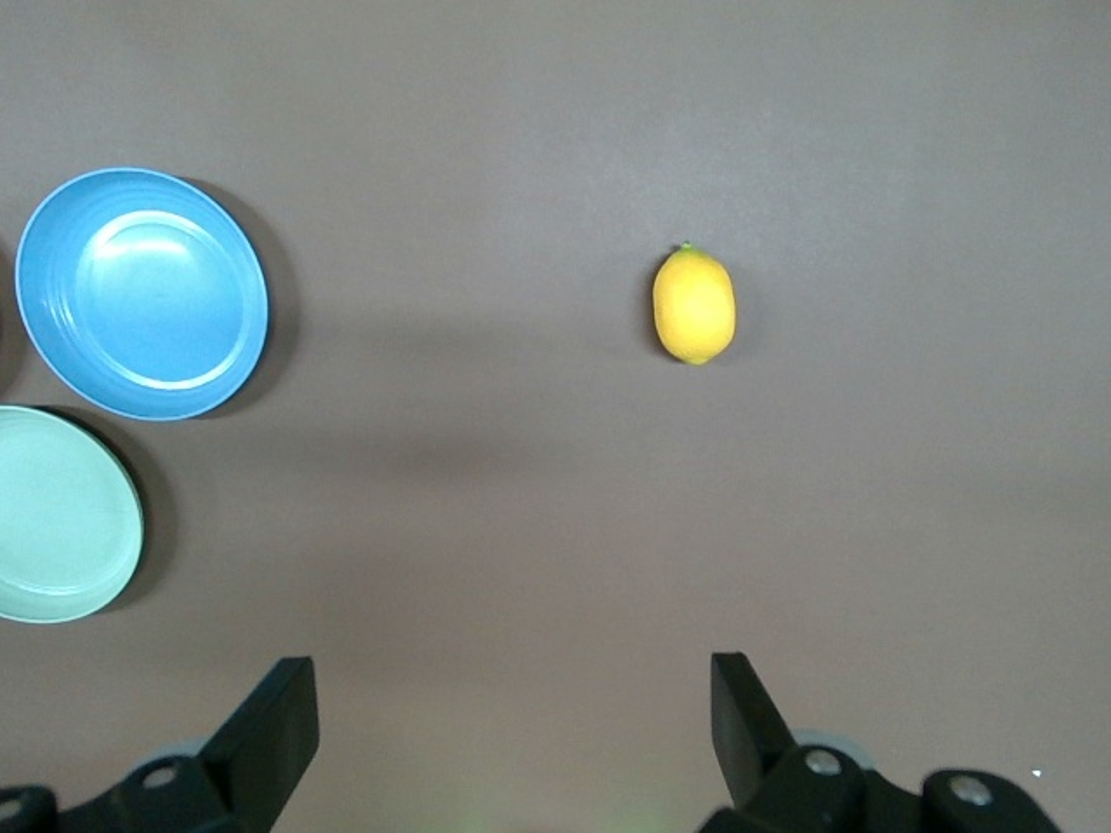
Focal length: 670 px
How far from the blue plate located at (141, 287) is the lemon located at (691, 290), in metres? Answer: I'd say 0.44 metres.
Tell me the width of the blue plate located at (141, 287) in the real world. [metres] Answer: Looks like 0.20 metres.
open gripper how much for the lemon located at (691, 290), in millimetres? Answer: Close to 59 millimetres.
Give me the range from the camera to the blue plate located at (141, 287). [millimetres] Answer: It's about 544 millimetres away.
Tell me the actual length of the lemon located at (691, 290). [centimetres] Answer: Approximately 9 centimetres.
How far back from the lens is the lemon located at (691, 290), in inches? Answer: It's roughly 19 inches from the lens.
